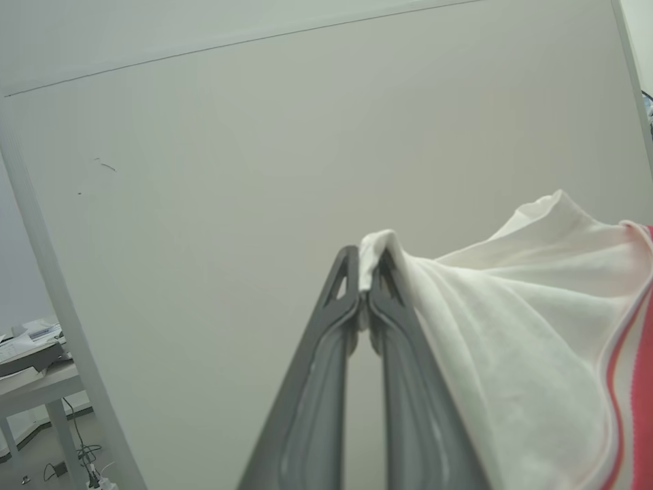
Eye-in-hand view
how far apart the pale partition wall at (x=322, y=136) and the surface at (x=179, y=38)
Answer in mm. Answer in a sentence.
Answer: Measured in 3D, the distance from the pale partition wall at (x=322, y=136) to the surface at (x=179, y=38) is 291 millimeters.
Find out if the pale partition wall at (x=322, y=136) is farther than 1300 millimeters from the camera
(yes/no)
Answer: No
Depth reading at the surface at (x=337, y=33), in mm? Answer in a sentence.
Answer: From the viewpoint of this photo, the surface at (x=337, y=33) is 579 millimeters away.
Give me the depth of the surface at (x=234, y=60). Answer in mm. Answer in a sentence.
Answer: Seen from the camera, the surface at (x=234, y=60) lies at a depth of 576 millimeters.
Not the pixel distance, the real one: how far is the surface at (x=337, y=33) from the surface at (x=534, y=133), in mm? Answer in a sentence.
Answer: The segment joining the surface at (x=337, y=33) and the surface at (x=534, y=133) has a length of 424 millimeters.
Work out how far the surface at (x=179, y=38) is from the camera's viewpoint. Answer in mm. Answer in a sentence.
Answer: Seen from the camera, the surface at (x=179, y=38) lies at a depth of 559 millimeters.
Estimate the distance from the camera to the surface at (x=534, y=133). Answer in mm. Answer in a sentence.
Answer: The camera sees the surface at (x=534, y=133) at a depth of 611 millimeters.
